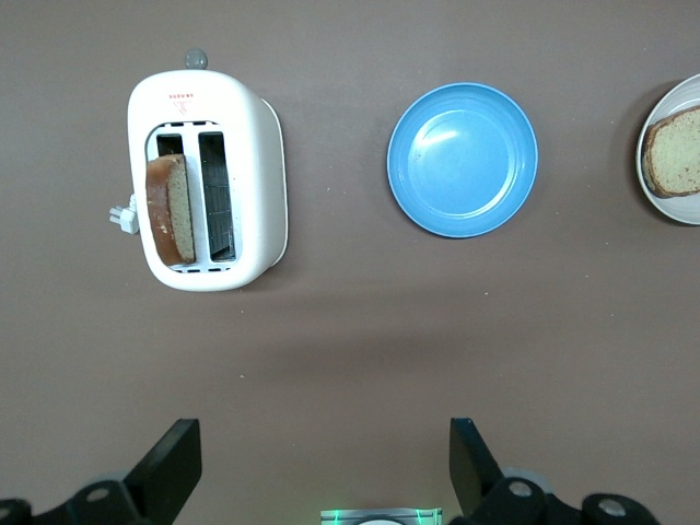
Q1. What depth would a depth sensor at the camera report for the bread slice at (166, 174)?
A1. approx. 37.6 cm

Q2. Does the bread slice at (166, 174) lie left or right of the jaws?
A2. left

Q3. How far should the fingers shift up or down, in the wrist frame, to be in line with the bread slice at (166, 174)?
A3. up 12.6 cm

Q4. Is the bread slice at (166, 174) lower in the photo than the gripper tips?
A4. no

